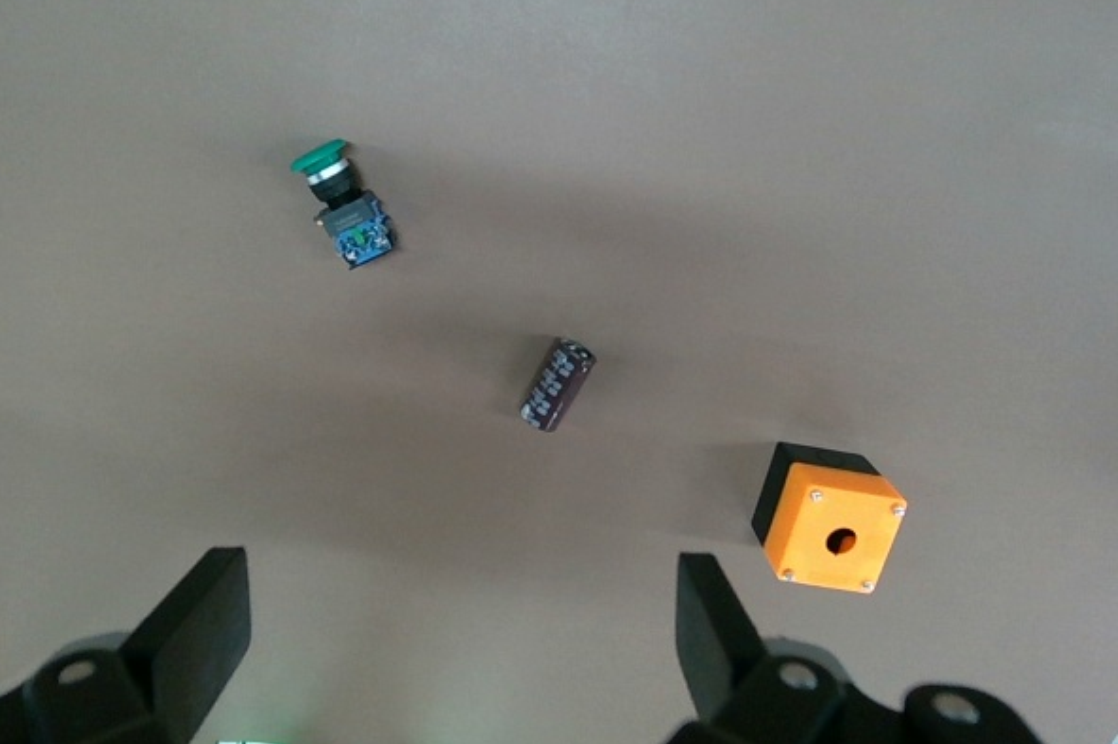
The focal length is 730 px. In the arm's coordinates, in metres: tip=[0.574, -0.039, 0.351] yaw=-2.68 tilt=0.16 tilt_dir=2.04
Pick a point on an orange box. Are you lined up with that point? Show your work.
Orange box: at (830, 514)
Spot straight below the gripper: (496, 252)
Error right in the picture ~ 0.226 m
Error up in the picture ~ -0.172 m
Picture right, in the arm's axes = (cos(yaw), sin(yaw)) = (cos(-2.68), sin(-2.68)) = (-0.895, -0.445)
Picture up, in the arm's axes = (-sin(yaw), cos(yaw)) = (0.445, -0.895)
Move = error right * picture right + error up * picture up = 0.226 * (-0.895, -0.445) + (-0.172) * (0.445, -0.895) = (-0.279, 0.053) m
Goal = tip + move = (0.574, -0.039) + (-0.279, 0.053) = (0.295, 0.014) m
Length of the move = sqrt((-0.279)**2 + 0.053**2) = 0.284 m
Lined up (within 0.02 m)? 0.284 >= 0.02, so no
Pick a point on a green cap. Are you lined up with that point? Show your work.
Green cap: at (327, 155)
Spot straight below the gripper: (496, 252)
Error right in the picture ~ -0.103 m
Error up in the picture ~ 0.068 m
Picture right, in the arm's axes = (cos(yaw), sin(yaw)) = (cos(-2.68), sin(-2.68)) = (-0.895, -0.445)
Picture up, in the arm's axes = (-sin(yaw), cos(yaw)) = (0.445, -0.895)
Move = error right * picture right + error up * picture up = -0.103 * (-0.895, -0.445) + 0.068 * (0.445, -0.895) = (0.122, -0.015) m
Goal = tip + move = (0.574, -0.039) + (0.122, -0.015) = (0.696, -0.054) m
Length of the move = sqrt(0.122**2 + (-0.015)**2) = 0.123 m
Lined up (within 0.02 m)? 0.123 >= 0.02, so no
